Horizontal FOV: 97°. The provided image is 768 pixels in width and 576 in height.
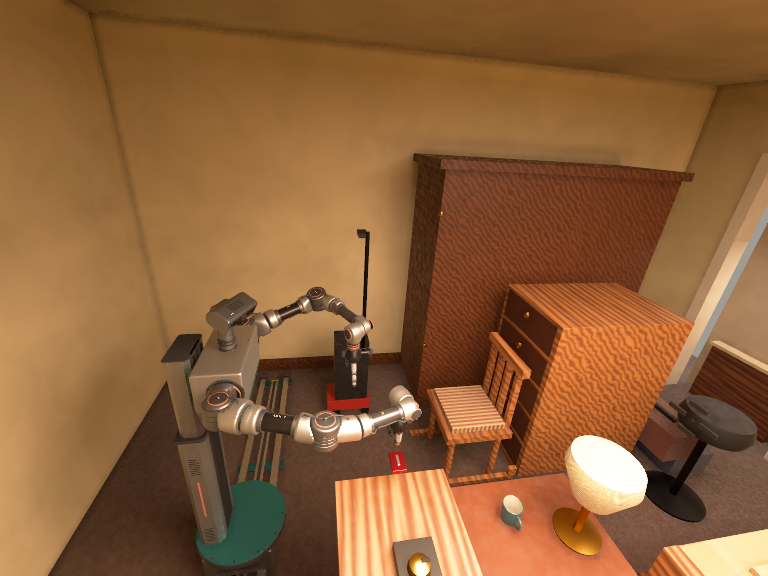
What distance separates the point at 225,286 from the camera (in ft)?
9.637

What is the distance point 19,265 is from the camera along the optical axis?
1.584 m

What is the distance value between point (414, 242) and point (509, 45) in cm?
149.2

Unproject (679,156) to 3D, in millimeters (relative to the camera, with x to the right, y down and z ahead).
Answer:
(2751, -1224, 3183)

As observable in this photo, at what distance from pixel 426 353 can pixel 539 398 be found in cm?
91.4

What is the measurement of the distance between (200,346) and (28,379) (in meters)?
0.989

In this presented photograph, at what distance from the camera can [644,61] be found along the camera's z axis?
2.362 meters

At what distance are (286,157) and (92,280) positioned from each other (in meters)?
1.500

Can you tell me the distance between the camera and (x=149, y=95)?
2.309 meters

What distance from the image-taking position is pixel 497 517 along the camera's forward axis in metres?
1.560

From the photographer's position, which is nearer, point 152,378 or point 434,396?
point 434,396

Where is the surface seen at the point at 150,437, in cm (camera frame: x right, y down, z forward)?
(-171.0, 109.5, 250.5)

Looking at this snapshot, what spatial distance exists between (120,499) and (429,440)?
2.035 meters

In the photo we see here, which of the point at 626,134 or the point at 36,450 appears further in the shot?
the point at 626,134

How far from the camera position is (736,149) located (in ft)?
9.361

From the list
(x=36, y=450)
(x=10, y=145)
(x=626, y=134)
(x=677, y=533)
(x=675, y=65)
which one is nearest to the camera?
(x=10, y=145)

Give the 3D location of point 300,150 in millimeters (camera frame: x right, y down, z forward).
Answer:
(-637, -1048, 2607)

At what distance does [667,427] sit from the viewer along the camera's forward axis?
236.3 cm

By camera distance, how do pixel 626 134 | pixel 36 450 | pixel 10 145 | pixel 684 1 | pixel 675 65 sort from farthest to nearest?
pixel 626 134, pixel 675 65, pixel 36 450, pixel 10 145, pixel 684 1

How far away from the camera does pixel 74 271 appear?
193.9cm

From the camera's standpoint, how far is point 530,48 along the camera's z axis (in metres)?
2.233

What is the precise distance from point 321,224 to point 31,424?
2.065 metres

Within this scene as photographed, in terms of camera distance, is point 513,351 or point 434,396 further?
point 434,396
